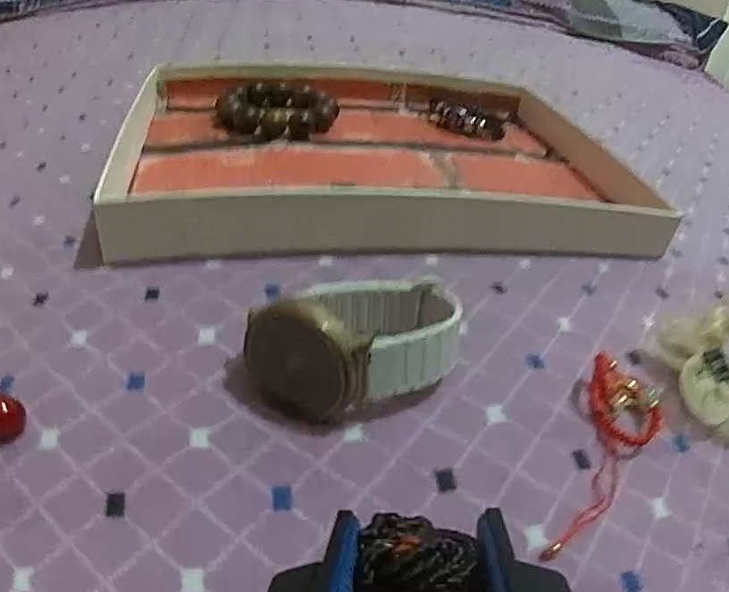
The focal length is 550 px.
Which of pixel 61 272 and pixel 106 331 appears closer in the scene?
pixel 106 331

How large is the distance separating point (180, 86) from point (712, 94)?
1128 mm

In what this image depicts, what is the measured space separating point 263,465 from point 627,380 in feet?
0.491

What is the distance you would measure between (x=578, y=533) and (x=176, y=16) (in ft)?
2.863

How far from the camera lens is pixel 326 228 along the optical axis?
0.256 metres

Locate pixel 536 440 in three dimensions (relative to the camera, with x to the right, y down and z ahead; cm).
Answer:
(6.2, 5.1, 18.6)

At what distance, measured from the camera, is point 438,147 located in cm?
39.5

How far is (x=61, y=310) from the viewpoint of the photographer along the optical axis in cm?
21.0

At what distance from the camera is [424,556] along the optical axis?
100mm

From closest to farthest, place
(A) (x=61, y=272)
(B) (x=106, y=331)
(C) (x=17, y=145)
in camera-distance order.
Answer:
(B) (x=106, y=331) → (A) (x=61, y=272) → (C) (x=17, y=145)

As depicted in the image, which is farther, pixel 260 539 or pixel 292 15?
pixel 292 15

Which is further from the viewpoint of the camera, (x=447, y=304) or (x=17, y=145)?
(x=17, y=145)

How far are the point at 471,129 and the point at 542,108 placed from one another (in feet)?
0.269

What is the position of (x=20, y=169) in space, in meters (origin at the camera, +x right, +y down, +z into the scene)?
(-0.235, -0.095, 0.314)

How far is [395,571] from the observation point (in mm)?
101

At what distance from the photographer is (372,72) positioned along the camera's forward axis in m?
0.446

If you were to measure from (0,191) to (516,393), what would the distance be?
323 millimetres

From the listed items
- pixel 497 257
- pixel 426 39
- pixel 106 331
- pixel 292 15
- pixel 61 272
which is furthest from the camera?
pixel 292 15

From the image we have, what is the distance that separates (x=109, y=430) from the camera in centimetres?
16.7

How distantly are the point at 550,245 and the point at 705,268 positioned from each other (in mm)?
134

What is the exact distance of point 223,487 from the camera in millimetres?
158

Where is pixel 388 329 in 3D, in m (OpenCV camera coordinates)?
(0.009, 0.013, 0.219)

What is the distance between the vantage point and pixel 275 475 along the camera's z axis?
16.5cm
